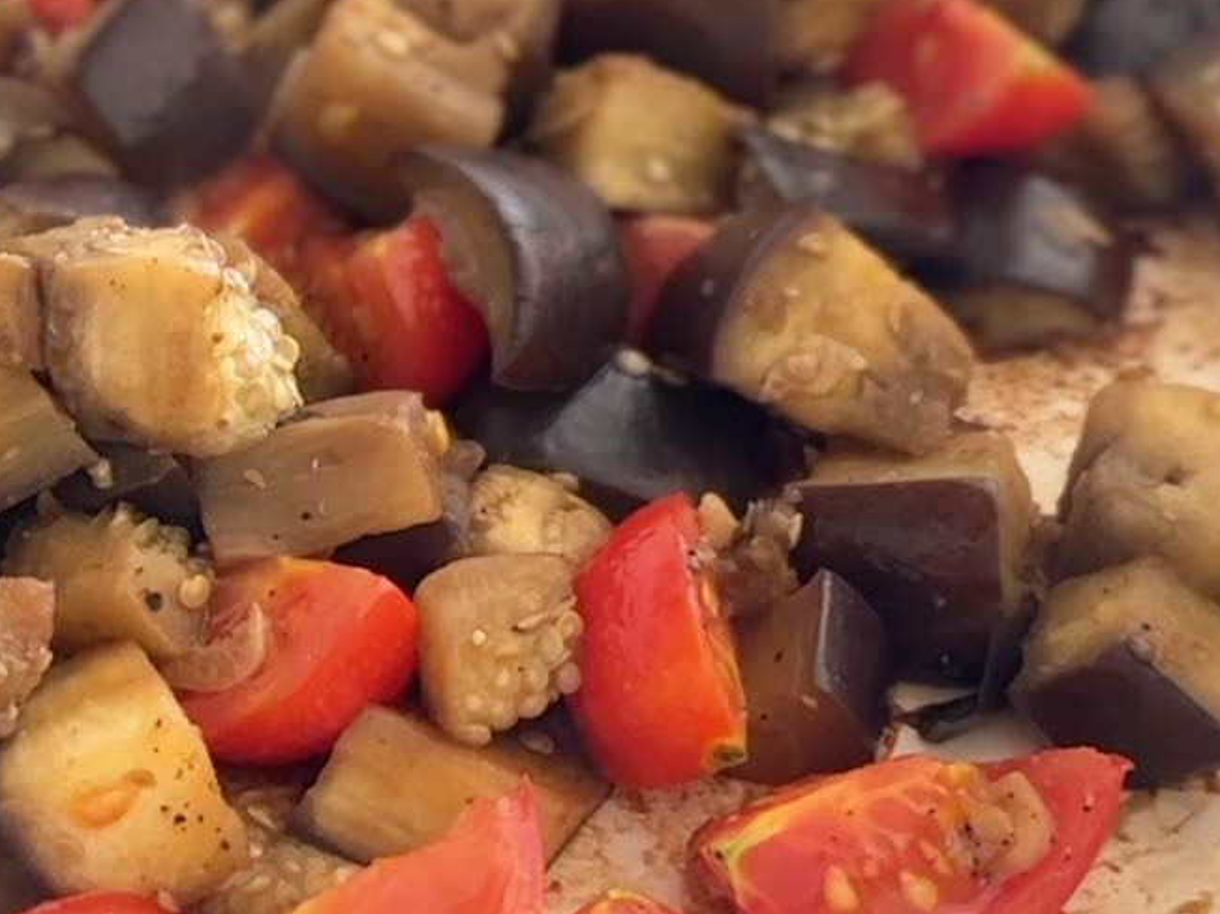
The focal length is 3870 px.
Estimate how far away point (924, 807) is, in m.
0.314
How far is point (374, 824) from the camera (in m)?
0.326
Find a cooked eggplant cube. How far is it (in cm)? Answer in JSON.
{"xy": [815, 331], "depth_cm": 35.3}
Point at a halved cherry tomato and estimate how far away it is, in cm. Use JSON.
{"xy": [916, 860], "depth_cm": 31.3}
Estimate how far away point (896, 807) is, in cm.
31.4
